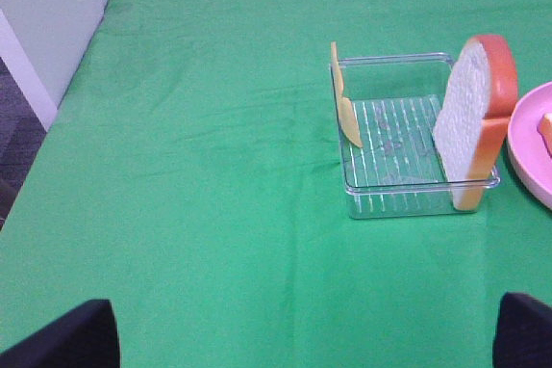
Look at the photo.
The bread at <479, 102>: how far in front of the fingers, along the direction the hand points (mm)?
274 millimeters
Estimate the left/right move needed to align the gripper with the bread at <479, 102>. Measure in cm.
14.0 centimeters right
